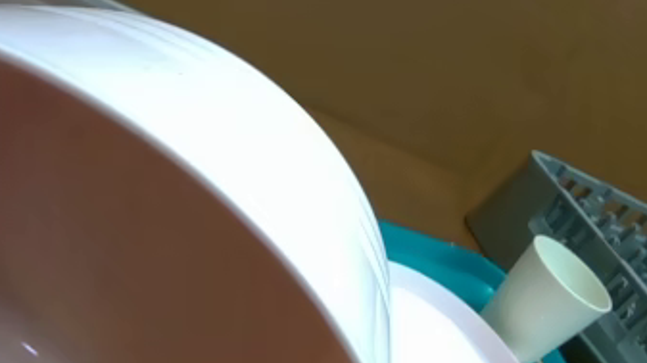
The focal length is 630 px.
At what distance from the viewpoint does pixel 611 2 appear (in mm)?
671

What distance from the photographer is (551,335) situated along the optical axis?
1.475 feet

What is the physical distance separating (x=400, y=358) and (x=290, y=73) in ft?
1.069

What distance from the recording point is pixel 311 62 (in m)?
0.626

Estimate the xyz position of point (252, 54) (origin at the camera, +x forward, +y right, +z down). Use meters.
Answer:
(0.605, -0.066, -0.121)

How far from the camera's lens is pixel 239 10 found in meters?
0.574

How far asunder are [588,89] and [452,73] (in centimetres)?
19.8

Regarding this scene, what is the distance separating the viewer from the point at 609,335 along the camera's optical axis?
0.499 meters

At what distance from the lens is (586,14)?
671mm

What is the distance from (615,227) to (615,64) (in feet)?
0.677

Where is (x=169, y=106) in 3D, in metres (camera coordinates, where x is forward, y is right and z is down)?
(0.081, -0.019, -0.009)

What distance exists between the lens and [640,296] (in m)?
0.487

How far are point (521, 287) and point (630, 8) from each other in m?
0.412

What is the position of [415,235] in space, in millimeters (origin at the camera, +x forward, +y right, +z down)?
(526, 79, 46)

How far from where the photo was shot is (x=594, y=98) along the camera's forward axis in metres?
0.755

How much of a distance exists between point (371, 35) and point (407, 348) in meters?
0.332

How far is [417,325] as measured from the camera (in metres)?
0.436

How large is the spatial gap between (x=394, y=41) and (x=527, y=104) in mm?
205
